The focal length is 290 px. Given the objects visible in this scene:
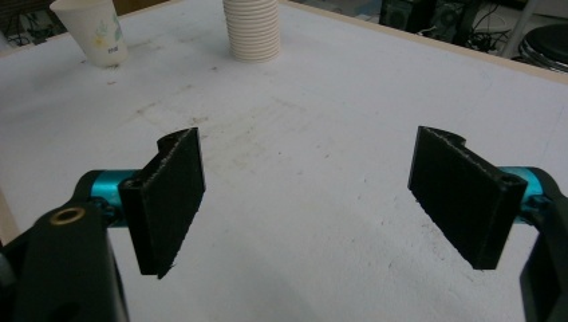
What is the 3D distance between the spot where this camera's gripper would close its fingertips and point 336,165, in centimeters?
15.2

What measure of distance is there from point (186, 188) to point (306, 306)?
12.3cm

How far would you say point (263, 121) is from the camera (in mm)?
310

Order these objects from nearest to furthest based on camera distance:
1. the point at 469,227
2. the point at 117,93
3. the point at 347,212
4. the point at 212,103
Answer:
the point at 469,227
the point at 347,212
the point at 212,103
the point at 117,93

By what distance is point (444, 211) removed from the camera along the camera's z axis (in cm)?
9.3

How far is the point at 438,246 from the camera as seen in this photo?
0.202 m

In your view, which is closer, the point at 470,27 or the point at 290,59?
the point at 290,59

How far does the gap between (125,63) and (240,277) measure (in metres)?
0.375

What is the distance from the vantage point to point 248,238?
0.700ft

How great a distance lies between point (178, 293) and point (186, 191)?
123 millimetres

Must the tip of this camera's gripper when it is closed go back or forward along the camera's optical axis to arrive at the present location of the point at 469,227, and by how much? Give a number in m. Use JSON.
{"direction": "back", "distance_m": 0.030}

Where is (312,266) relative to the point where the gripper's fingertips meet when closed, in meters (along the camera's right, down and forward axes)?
(0.011, 0.062, 0.084)

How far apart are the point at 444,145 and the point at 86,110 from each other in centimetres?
38.1

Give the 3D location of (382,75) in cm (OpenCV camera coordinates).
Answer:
(12.5, -10.8, 36.6)

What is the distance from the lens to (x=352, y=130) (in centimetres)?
29.3

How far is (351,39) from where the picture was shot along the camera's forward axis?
443 mm

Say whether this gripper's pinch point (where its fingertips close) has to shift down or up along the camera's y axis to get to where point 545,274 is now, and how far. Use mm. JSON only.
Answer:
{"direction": "down", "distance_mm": 17}

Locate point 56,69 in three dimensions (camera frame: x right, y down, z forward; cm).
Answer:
(-32.8, -13.4, 41.8)

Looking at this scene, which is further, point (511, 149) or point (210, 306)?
point (511, 149)

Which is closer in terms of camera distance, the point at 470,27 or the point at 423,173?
the point at 423,173

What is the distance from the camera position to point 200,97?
348 millimetres

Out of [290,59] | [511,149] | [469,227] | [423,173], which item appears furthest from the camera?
[290,59]

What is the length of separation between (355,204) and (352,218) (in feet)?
0.043

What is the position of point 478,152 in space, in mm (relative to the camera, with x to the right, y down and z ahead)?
(180, -8, 265)

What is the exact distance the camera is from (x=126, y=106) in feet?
1.119

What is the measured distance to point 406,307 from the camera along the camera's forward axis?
0.175 m

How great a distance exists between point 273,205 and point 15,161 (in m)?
0.262
